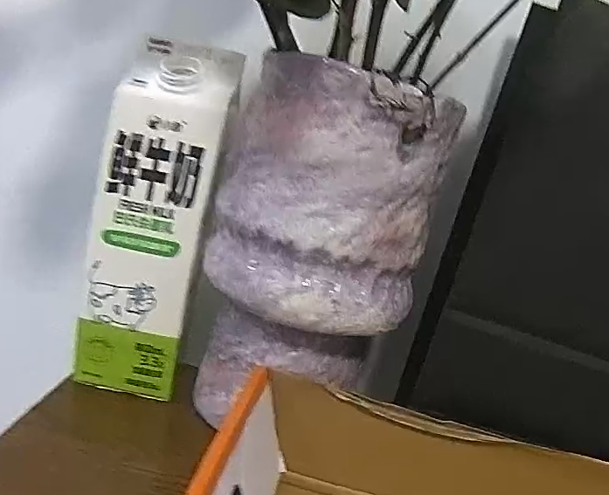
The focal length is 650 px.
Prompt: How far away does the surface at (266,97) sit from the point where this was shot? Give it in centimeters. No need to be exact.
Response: Roughly 36 cm.

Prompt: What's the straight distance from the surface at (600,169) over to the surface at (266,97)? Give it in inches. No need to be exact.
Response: Approximately 7 in.

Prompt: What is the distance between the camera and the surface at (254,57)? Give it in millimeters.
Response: 469 mm.

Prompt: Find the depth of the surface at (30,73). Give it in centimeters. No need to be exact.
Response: Somewhere near 51 cm.

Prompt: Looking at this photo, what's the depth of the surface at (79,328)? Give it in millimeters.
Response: Approximately 421 mm.

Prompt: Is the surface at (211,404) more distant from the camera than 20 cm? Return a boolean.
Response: True

